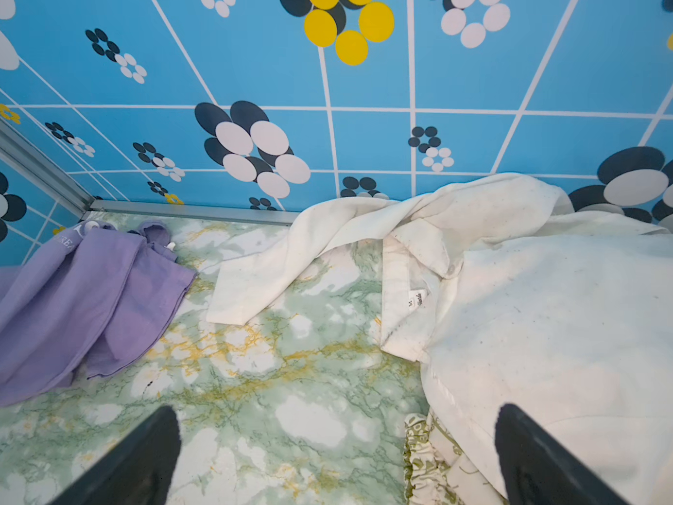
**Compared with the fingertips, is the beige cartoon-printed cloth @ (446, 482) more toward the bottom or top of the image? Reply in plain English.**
The beige cartoon-printed cloth @ (446, 482) is nearer the bottom of the image than the fingertips.

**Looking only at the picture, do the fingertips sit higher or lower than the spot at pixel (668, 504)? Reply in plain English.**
In the picture, the fingertips appear higher than the spot at pixel (668, 504).

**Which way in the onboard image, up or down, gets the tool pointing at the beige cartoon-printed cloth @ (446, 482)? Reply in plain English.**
In the camera picture, the vertical way to aim at the beige cartoon-printed cloth @ (446, 482) is down.

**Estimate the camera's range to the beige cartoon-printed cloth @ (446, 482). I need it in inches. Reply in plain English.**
From where the picture was taken, the beige cartoon-printed cloth @ (446, 482) is about 11.5 inches away.

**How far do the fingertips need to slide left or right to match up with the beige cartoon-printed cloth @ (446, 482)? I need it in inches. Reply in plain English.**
The TCP must translate sideways to align with the beige cartoon-printed cloth @ (446, 482), by 4.1 inches to the right.

